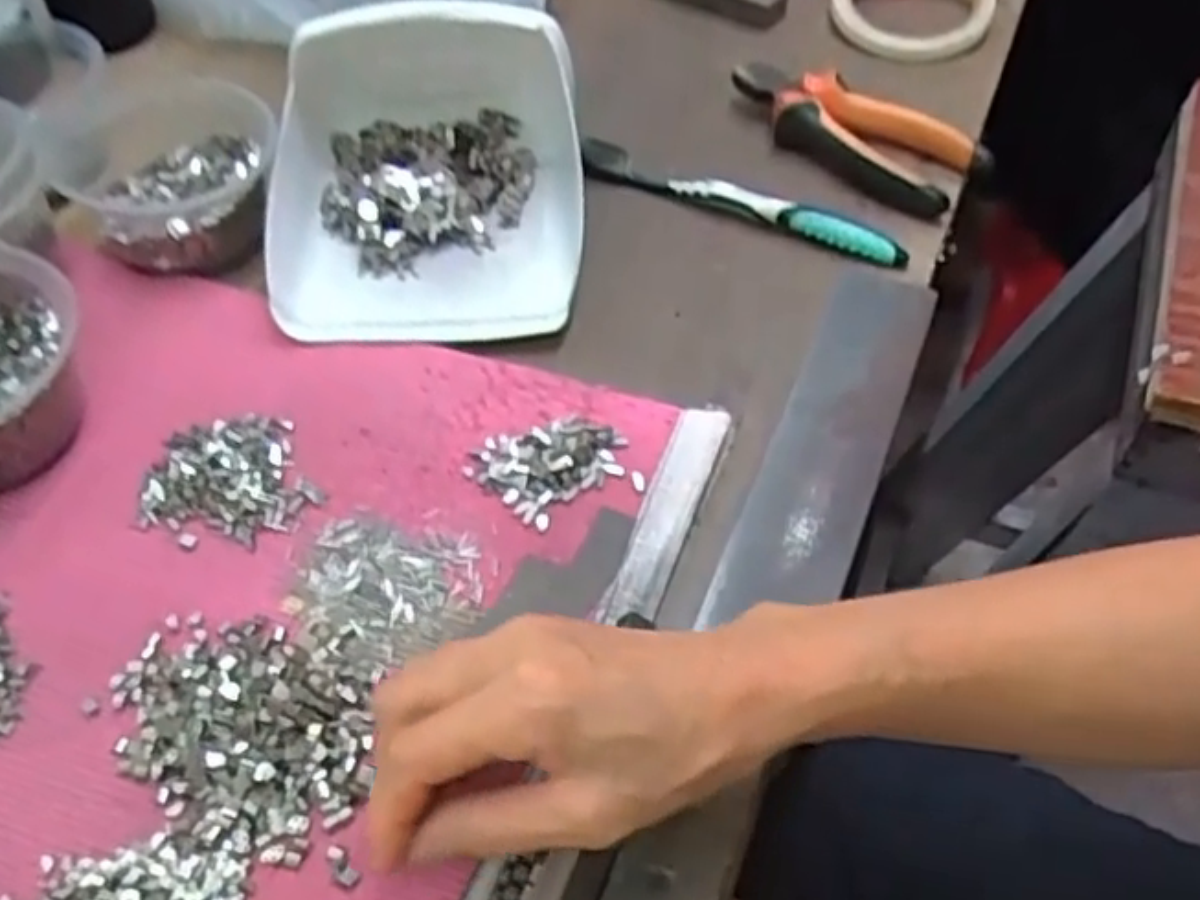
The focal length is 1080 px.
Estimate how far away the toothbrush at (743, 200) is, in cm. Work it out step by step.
Opposite edges: (581, 155), (908, 256)
Real span across the view ≈ 18.0 cm
Span in pixels = √((908 - 581)² + (256 - 155)²) = 342 px
Depth = focal length × real span / span in pixels = 1080 × 18.0 / 342 = 56.8 cm
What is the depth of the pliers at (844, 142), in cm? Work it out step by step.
Opposite edges: (740, 64), (978, 175)
Real span across the view ≈ 14.6 cm
Span in pixels = √((978 - 740)² + (175 - 64)²) = 263 px
Depth = focal length × real span / span in pixels = 1080 × 14.6 / 263 = 60.0 cm
